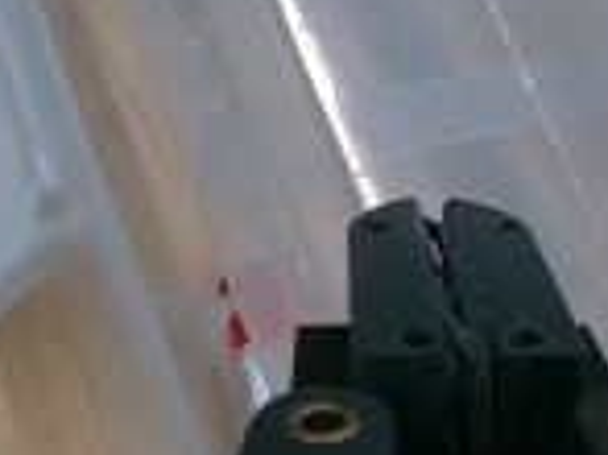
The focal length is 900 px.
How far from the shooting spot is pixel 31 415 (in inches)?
9.81

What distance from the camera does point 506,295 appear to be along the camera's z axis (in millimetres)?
88

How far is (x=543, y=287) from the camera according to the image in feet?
0.291

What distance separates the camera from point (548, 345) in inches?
3.13

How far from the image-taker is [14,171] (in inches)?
7.38

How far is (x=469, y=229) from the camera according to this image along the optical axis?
4.19 inches

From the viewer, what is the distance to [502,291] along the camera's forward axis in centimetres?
8.8

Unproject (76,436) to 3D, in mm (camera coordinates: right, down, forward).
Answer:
(-61, 57, 249)

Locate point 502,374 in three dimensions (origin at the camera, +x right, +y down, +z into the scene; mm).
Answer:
(18, 13, 79)

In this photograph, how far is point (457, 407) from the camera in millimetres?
82

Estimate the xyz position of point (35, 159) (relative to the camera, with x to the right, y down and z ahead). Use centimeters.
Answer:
(-5.1, -1.3, 17.6)

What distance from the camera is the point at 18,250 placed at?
0.184 meters
